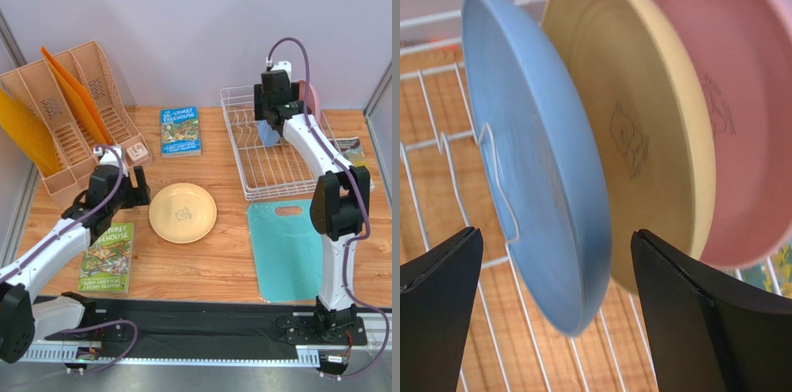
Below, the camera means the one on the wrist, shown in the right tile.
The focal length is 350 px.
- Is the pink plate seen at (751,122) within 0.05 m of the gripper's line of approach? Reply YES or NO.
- NO
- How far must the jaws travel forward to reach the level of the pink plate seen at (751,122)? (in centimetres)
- About 7.0 cm
